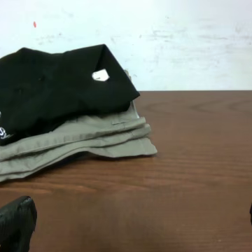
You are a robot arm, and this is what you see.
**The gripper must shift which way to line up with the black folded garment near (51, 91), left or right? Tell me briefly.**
It's left for the black folded garment near (51, 91).

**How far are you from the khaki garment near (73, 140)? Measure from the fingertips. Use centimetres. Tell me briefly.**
About 25.2 centimeters.

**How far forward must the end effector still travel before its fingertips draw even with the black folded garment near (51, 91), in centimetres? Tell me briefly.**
That'd be 25.1 centimeters.

